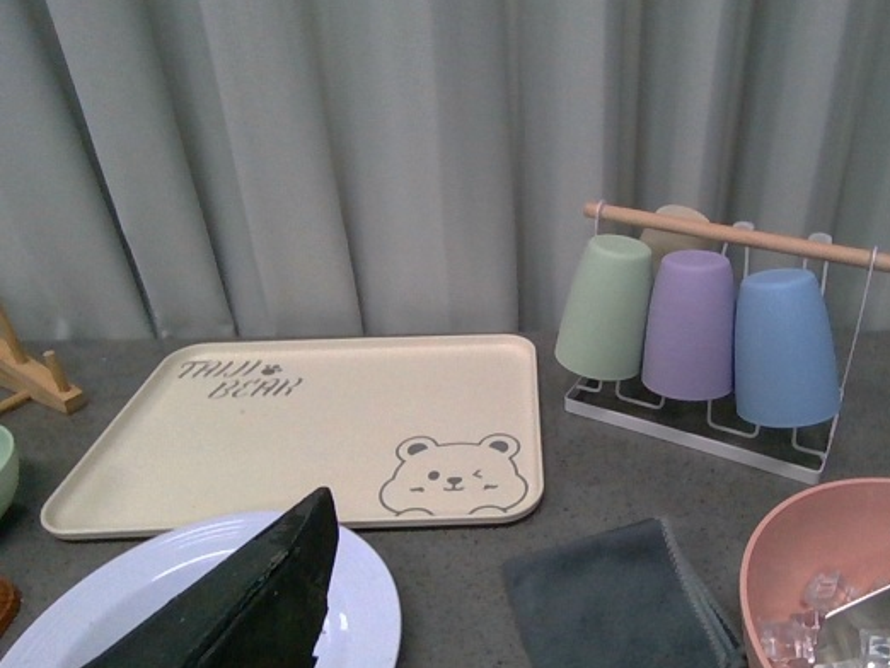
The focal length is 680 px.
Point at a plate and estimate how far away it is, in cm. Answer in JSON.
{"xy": [367, 634], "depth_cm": 39.3}
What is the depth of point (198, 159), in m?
0.675
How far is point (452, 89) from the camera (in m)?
0.626
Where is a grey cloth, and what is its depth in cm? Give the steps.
Position in the image: (618, 619)
Edge pixels: (527, 653), (713, 598)
Apparent size = √((713 - 527)² + (653 - 598)²) = 194 px
Actual size ≈ 12.3 cm
Distance = focal length · actual size / apparent size = 680 · 12.3 / 194 = 43.1 cm
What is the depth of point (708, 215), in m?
0.708
